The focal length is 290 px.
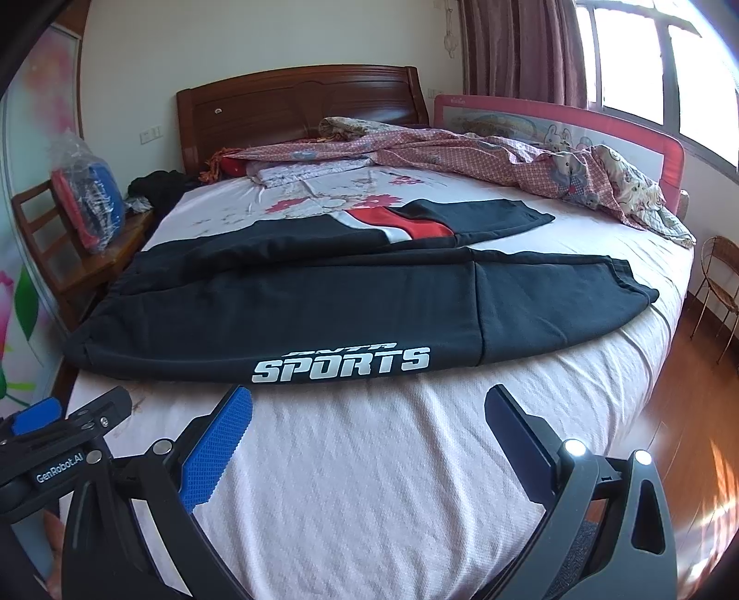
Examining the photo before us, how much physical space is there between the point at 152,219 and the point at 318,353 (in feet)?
4.656

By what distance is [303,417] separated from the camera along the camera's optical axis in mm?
204

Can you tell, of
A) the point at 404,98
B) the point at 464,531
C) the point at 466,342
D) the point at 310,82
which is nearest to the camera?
the point at 464,531

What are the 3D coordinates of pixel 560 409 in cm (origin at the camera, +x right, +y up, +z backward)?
(16.2, -8.5, -19.2)

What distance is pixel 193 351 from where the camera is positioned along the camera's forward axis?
9.85 inches

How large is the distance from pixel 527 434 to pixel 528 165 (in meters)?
0.842

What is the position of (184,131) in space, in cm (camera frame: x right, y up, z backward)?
(-115.5, 111.0, -122.9)

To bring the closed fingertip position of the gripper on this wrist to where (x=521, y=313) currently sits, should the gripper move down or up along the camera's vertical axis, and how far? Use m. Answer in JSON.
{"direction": "up", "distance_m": 0.032}

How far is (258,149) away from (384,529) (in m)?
1.466

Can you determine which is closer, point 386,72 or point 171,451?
point 171,451

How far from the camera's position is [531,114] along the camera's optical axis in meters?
1.100

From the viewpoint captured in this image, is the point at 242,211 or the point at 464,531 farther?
the point at 242,211

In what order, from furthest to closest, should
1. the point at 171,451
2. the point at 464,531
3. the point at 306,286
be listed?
the point at 306,286
the point at 464,531
the point at 171,451

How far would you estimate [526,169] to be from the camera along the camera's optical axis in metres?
0.659

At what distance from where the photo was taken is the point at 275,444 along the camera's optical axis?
7.28 inches

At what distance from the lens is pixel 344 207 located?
0.598m

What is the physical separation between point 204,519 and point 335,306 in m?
0.240

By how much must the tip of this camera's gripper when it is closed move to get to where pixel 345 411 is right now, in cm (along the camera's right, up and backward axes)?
(-1.9, -4.2, -7.8)

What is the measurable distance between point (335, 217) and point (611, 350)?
481mm

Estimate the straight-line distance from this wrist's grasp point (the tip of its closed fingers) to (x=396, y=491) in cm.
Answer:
8.8

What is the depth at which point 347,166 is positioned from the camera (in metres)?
0.986

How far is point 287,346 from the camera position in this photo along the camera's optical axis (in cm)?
25.8

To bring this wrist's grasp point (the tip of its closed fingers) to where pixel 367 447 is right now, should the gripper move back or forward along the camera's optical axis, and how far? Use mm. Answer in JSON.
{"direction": "forward", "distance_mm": 55}

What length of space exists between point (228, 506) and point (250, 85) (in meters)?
2.082

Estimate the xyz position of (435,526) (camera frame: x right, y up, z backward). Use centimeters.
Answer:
(4.1, -13.6, -13.7)

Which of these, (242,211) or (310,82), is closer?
(242,211)

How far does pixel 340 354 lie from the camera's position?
225 mm
